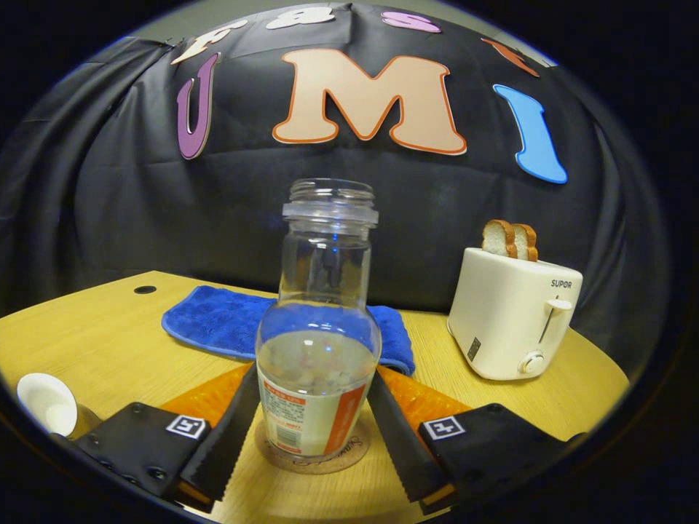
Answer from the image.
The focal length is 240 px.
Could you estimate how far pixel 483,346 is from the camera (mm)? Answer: 226
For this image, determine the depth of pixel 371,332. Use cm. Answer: 10.3
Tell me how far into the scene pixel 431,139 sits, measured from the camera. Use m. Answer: 0.345
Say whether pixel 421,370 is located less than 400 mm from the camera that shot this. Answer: yes
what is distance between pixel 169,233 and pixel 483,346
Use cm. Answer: 68.2
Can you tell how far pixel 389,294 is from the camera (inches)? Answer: 17.4
